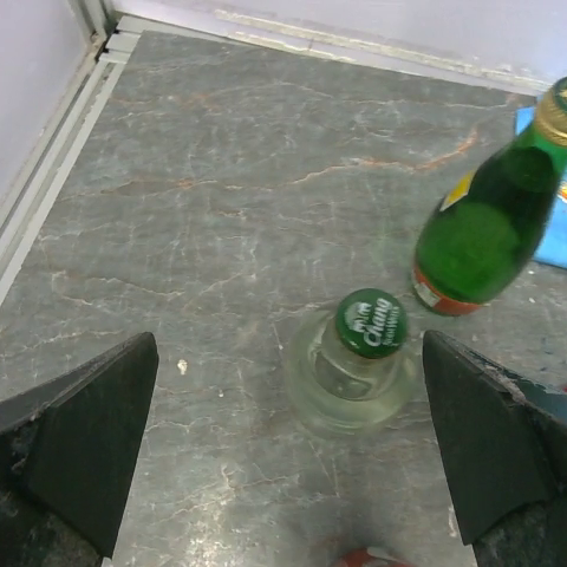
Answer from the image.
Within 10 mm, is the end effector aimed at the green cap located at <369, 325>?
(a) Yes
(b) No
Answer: b
